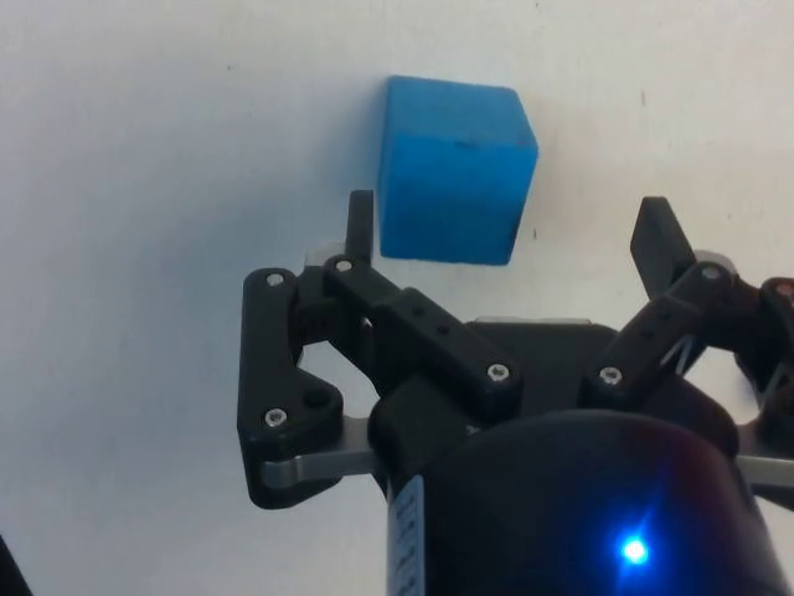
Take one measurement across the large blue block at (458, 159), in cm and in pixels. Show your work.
Real size ~ 6.9 cm
Endpoints: (448, 262), (466, 84)
Size in pixels = sqrt((466 - 448)**2 + (262 - 84)**2) = 179 px
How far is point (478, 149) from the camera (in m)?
0.246
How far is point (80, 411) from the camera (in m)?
0.389
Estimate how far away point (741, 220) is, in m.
0.336
